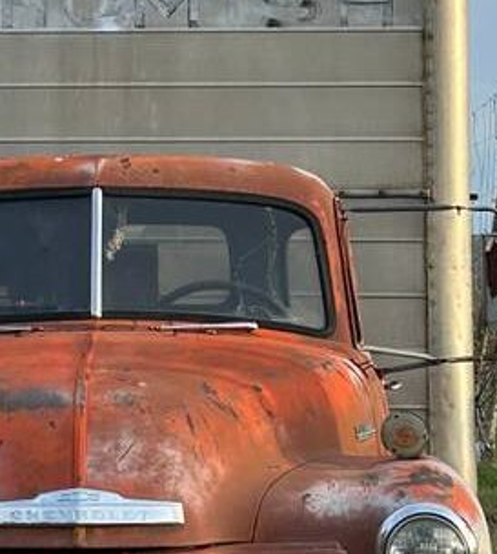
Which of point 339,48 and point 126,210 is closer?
point 126,210

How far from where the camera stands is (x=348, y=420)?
237 inches

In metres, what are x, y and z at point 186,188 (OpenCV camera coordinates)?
(-0.20, -0.28, 6.73)

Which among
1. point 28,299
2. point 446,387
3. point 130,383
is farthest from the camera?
point 446,387

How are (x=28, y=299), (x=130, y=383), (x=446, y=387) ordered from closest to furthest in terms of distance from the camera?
1. (x=130, y=383)
2. (x=28, y=299)
3. (x=446, y=387)

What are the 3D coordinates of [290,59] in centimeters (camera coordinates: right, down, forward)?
(16, -84, 812)

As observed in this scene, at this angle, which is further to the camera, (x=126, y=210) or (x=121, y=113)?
(x=121, y=113)

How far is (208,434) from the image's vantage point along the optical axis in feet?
17.4

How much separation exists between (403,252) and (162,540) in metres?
3.25

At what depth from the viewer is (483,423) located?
19430mm

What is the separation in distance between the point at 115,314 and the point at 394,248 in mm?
1994

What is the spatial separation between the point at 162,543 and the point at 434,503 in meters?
0.65

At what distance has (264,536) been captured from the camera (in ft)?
16.8

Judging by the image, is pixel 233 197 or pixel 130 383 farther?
pixel 233 197

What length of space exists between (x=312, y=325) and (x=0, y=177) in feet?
3.66

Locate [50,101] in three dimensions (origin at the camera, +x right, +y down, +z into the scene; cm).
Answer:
(-77, -68, 809)

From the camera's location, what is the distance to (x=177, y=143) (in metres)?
8.09

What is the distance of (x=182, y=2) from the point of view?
320 inches

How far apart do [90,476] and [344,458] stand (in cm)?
96

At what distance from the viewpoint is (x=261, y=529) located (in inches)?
203

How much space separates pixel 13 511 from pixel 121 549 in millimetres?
265

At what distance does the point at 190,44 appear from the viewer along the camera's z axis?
811cm

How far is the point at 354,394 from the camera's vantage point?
6.17 meters
